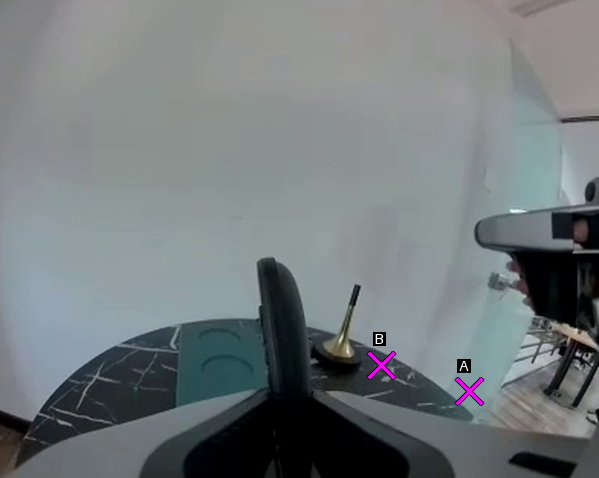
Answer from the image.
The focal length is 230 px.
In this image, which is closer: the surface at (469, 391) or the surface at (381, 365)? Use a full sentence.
Weighing the surface at (469, 391) against the surface at (381, 365) for camera distance, the nearer is the surface at (381, 365).
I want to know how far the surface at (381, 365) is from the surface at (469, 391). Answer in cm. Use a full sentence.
distance from the surface at (381, 365) to the surface at (469, 391) is roughly 96.8 centimeters
